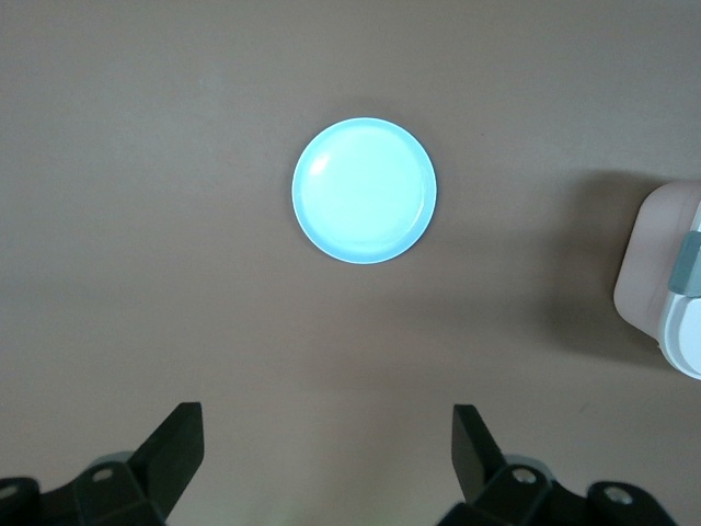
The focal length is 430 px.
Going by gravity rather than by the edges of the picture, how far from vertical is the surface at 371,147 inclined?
approximately 86°
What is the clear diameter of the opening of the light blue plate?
approximately 174 millimetres
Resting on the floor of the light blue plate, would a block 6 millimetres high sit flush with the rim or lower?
yep
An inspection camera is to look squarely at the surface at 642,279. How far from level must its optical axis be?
approximately 9°
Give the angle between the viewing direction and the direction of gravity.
approximately 10°
